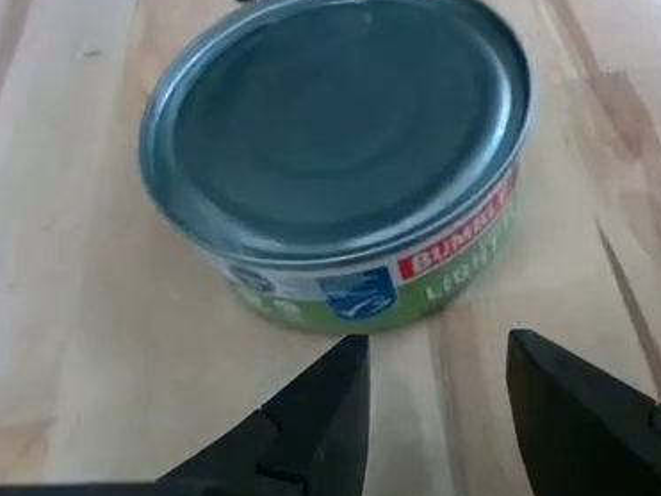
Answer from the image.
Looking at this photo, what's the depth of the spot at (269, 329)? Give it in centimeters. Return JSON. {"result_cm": 13.7}
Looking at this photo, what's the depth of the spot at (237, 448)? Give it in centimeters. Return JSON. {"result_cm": 6.5}
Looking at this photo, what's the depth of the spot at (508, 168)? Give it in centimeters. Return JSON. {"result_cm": 11.0}
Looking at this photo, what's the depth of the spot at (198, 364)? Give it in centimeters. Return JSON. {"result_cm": 13.6}
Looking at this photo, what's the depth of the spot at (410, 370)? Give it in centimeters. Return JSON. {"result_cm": 12.4}
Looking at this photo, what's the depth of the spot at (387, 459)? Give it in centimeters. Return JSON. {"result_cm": 11.5}
